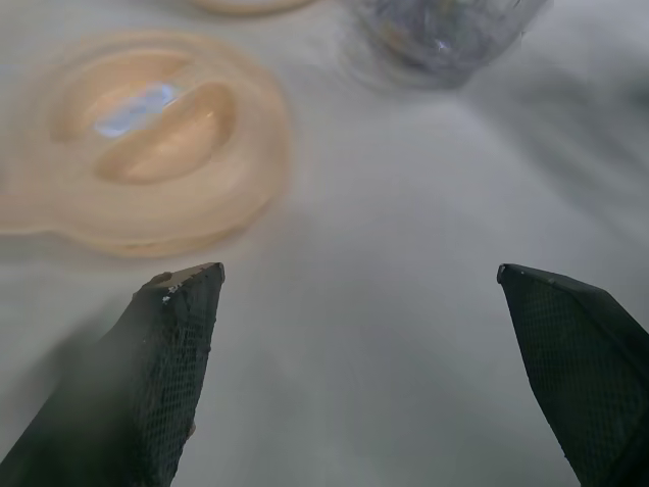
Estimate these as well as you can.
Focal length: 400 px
So how far away from us is the lid at column 142, row 152 in this picture? Report lengths in inches. Reply in plain English.
Answer: The lid at column 142, row 152 sits 7.4 in from the camera.
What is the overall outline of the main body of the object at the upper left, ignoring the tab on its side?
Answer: Its main body is round.
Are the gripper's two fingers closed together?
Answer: No, there is a wide gap between them.
please estimate depth for point column 563, row 336
Report lengths in inches. Reply in plain English.
Answer: Looking through the camera, point column 563, row 336 is about 3.0 in away.
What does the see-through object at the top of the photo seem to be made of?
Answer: Clear glass or plastic
Point column 307, row 408 closer than point column 268, row 226? Write 1 for yes and 0 for no.
Answer: 1
